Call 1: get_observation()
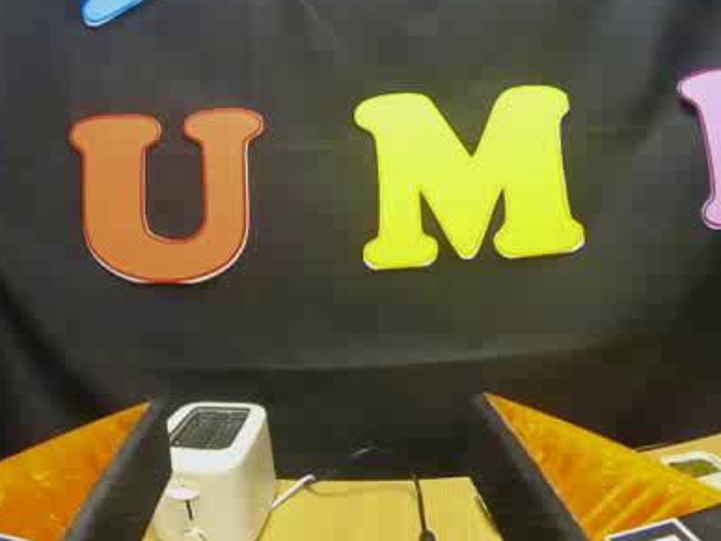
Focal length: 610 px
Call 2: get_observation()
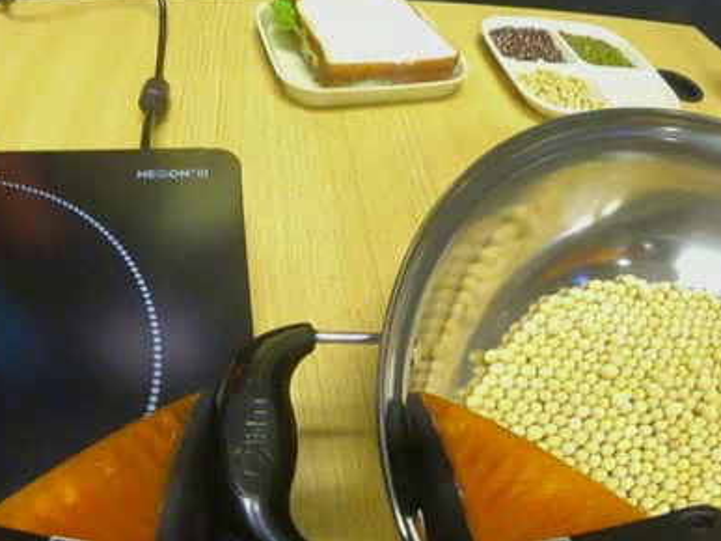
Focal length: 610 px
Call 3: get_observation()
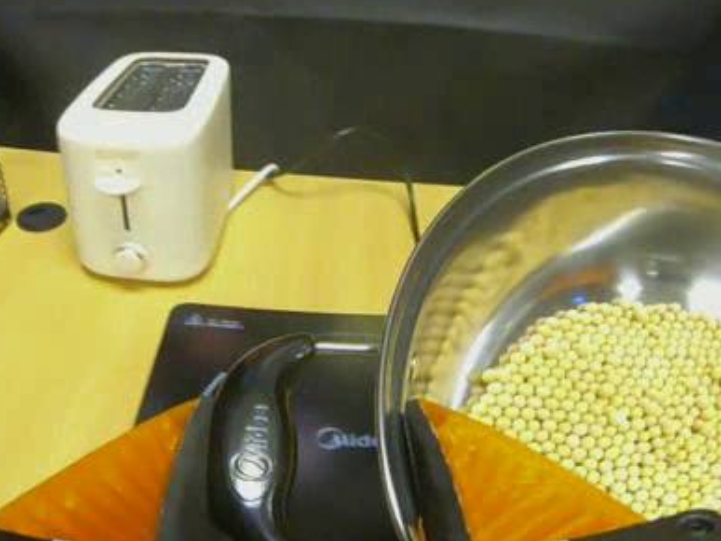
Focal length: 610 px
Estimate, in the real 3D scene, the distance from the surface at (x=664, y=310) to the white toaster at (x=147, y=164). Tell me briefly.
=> 14.1 inches or so.
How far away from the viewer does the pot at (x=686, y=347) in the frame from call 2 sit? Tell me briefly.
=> 9.8 inches, roughly.
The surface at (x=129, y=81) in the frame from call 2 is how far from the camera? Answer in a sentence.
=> The surface at (x=129, y=81) in the frame from call 2 sits about 14.6 inches away.
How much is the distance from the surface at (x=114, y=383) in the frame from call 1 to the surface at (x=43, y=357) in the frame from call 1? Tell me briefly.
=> ~5.2 inches
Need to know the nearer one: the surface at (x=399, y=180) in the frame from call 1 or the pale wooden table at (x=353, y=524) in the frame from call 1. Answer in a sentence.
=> The pale wooden table at (x=353, y=524) in the frame from call 1 sits closer.
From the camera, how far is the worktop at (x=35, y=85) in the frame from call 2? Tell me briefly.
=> Maybe 14.0 inches.
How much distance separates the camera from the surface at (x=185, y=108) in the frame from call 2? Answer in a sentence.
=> The camera is 13.9 inches from the surface at (x=185, y=108) in the frame from call 2.
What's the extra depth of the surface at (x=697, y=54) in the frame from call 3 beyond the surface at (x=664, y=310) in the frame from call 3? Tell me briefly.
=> Around 16.7 inches, I think.
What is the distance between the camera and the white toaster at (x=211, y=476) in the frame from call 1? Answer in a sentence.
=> That's 23.5 inches.
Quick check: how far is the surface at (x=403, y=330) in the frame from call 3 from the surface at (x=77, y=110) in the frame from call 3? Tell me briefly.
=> 14.8 inches or so.
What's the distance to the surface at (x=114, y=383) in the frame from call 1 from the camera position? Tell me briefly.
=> Approximately 35.3 inches.
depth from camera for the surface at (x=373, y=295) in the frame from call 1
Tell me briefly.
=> 35.5 inches from the camera.
